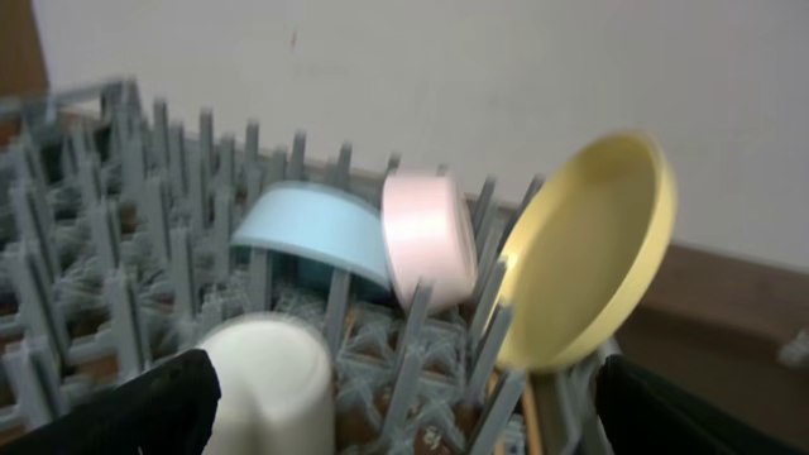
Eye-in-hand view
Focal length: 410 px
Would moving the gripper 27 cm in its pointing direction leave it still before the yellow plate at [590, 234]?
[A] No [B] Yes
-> A
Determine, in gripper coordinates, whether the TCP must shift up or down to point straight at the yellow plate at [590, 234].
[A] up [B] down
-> B
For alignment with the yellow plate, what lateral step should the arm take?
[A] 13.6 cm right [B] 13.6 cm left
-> A
